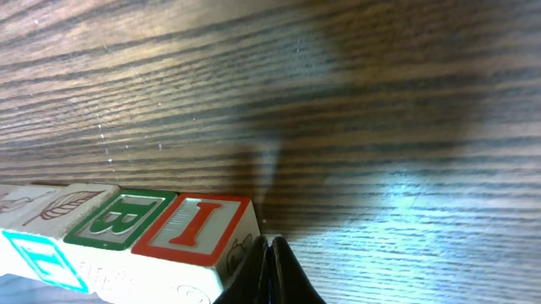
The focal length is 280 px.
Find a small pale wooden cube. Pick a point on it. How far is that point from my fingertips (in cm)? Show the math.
Where the fingertips would meet: pixel (267, 251), depth ≈ 9.5 cm
Small pale wooden cube: pixel (35, 233), depth ≈ 9.5 cm
Ahead = object depth − fingertip depth = 9.5 − 9.5 = 0.0 cm
Right of the fingertips ≈ -8.1 cm
Down from the fingertips ≈ -0.6 cm
Straight-line distance = √(ahead² + right² + down²) = √(0.0² + (-8.1)² + (-0.6)²) = 8.1 cm
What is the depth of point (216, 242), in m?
0.079
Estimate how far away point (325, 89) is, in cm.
6.9
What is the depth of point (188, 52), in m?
0.075
